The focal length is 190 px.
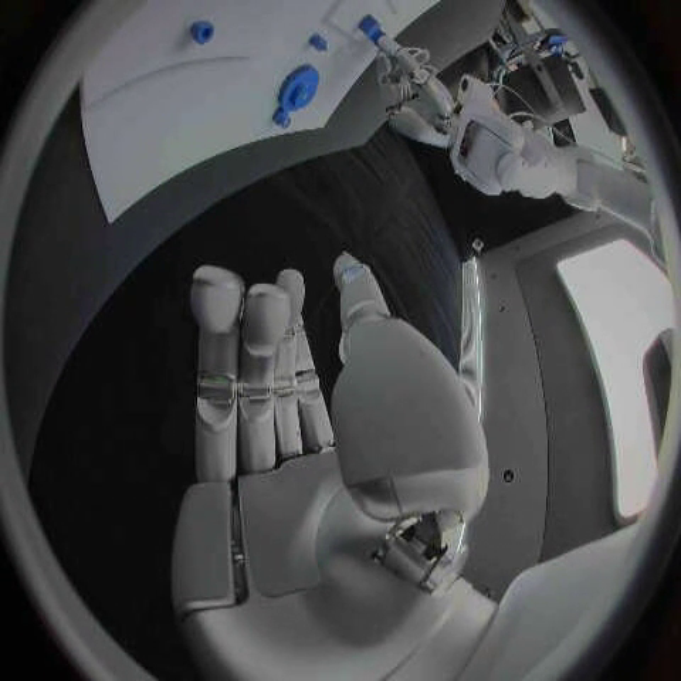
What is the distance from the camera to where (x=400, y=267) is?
1278 millimetres

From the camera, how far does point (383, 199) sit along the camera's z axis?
1.247 m

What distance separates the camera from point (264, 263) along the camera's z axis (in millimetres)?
644

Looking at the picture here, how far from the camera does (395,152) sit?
158.8 centimetres

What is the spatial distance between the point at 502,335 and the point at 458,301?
2.658 feet

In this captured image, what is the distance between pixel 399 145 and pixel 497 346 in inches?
87.90

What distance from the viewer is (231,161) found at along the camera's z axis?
0.214m

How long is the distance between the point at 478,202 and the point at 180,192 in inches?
139.60

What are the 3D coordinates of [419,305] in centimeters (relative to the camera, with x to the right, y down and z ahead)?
(66.7, -21.4, 142.5)

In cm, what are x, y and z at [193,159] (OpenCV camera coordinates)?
(-16.3, -16.6, 14.6)

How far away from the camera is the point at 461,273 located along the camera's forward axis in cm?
288.7

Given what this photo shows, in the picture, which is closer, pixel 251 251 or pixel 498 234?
pixel 251 251

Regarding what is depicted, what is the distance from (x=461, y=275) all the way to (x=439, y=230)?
1090mm

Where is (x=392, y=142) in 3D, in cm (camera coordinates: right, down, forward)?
(62.0, -171.5, 160.1)

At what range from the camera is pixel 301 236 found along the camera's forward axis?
755mm

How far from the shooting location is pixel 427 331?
1465 mm

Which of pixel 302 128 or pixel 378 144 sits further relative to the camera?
pixel 378 144

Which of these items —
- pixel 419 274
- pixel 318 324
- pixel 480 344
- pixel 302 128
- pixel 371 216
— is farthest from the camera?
pixel 480 344

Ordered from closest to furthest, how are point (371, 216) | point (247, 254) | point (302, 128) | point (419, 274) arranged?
point (302, 128)
point (247, 254)
point (371, 216)
point (419, 274)

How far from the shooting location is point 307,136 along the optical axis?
31.1 cm

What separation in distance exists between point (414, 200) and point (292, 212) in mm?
1586

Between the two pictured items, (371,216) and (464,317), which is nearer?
(371,216)

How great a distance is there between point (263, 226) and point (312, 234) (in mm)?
229
